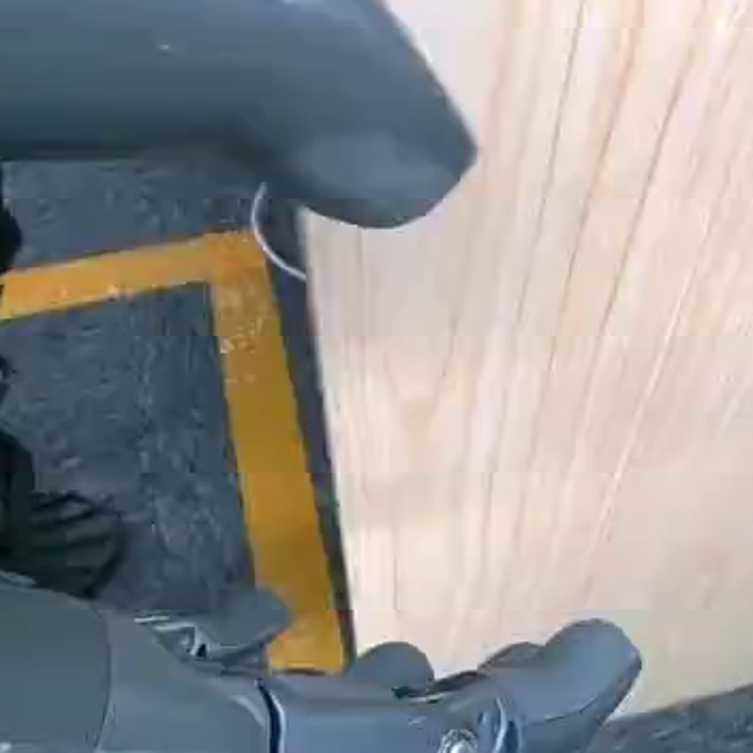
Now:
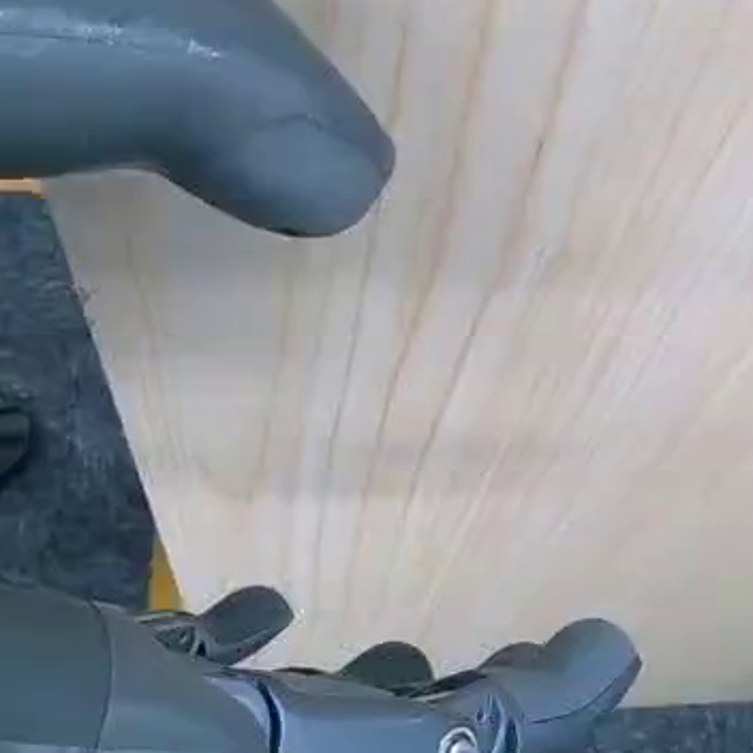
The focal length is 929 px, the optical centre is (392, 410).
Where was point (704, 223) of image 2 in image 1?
out of view
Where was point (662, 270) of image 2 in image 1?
out of view
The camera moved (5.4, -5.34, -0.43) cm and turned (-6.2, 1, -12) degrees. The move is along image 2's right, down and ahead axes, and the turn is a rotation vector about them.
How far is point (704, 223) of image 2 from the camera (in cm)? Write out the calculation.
In image 1: out of view, so can't triangulate
Depth ≈ 17.7 cm
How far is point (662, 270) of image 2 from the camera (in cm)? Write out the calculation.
In image 1: out of view, so can't triangulate
Depth ≈ 19.1 cm
